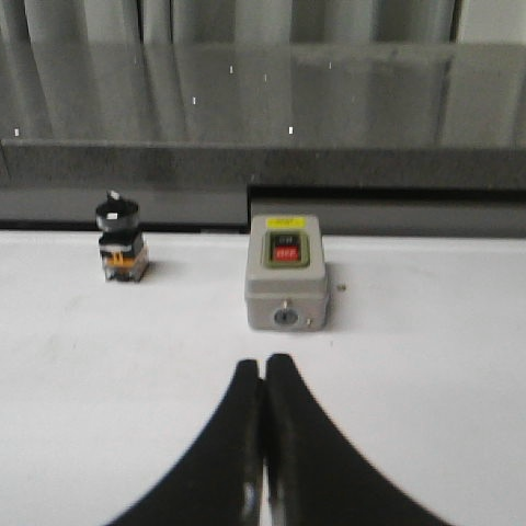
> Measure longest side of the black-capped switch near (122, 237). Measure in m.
0.075 metres
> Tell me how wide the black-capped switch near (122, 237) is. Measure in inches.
1.3 inches
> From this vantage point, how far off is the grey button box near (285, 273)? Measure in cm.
37.6 centimetres
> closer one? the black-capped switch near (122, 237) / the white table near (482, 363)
the white table
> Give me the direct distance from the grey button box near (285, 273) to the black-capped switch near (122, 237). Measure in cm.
14.4 centimetres
